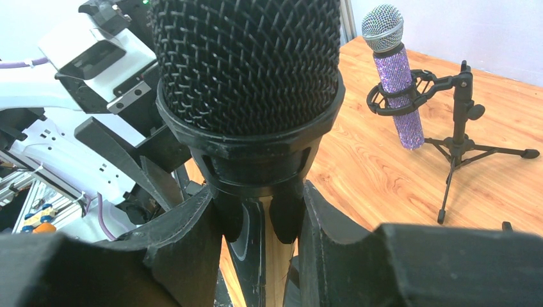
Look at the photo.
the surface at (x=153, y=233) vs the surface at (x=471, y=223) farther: surface at (x=471, y=223)
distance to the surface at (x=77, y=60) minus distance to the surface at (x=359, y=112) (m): -0.48
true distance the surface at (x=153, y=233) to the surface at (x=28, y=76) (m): 0.40
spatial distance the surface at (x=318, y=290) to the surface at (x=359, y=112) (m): 0.65
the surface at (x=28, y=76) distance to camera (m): 0.34
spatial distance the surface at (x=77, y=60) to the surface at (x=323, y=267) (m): 0.22
